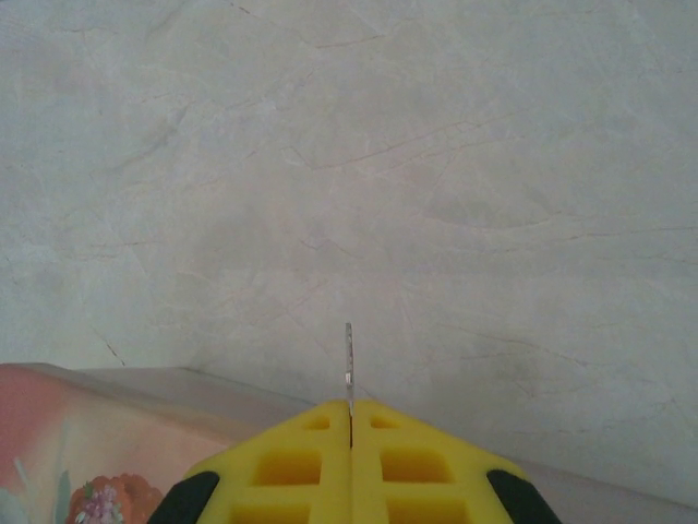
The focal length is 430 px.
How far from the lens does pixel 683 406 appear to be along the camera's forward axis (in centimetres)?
14.4

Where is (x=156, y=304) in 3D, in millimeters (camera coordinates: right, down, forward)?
(-98, 21, 222)

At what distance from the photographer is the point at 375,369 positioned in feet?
0.588

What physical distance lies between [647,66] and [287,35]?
0.560 ft

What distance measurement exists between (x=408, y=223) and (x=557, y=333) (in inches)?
2.90

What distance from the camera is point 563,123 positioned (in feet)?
0.577

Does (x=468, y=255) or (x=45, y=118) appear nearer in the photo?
(x=468, y=255)

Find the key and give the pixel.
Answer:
(349, 365)

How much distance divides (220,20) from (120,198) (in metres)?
0.120

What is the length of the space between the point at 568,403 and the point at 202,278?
0.171m

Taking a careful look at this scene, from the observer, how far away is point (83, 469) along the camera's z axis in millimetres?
111

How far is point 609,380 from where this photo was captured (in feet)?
0.499

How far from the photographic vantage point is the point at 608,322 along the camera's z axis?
156 millimetres

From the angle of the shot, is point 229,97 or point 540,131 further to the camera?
point 229,97

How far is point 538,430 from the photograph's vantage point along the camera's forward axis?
156 millimetres

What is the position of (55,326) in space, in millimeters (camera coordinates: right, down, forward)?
(-164, 36, 241)

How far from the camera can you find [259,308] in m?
0.203

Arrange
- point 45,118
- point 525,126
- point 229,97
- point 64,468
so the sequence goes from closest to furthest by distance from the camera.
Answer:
point 64,468, point 525,126, point 229,97, point 45,118
